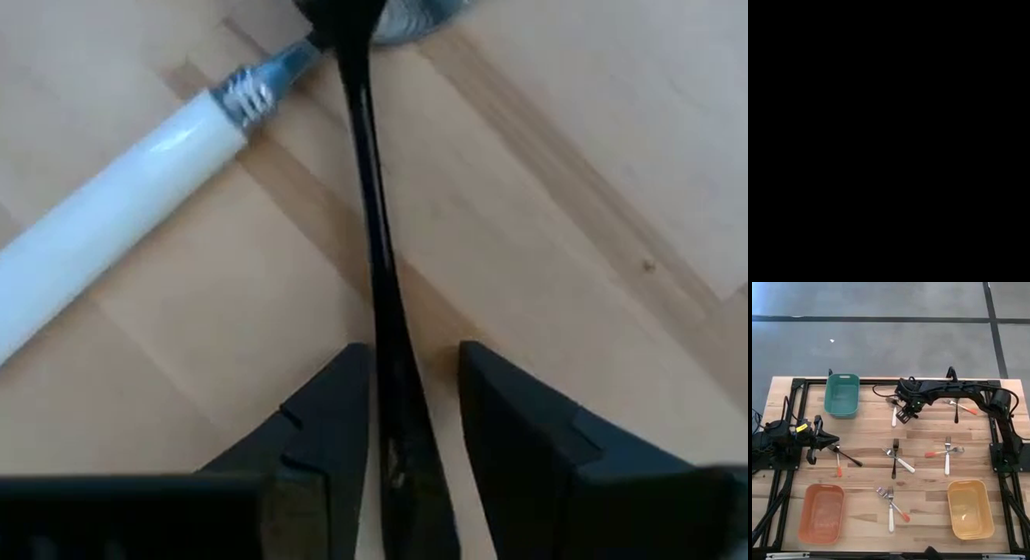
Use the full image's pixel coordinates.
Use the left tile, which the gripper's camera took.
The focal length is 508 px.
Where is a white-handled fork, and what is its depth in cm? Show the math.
Position in the image: (81, 251)
Edge pixels: (97, 175), (145, 234)
Apparent span = sqrt((145 - 97)^2 + (234 - 175)^2) = 76 px
Real span: about 1.5 cm
Depth = focal length * real span / apparent span = 508 * 1.5 / 76 = 10.0 cm
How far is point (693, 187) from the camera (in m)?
0.103
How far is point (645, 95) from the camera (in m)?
0.101
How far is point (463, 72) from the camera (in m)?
0.100
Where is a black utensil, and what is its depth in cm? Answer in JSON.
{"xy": [368, 187], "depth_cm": 9.8}
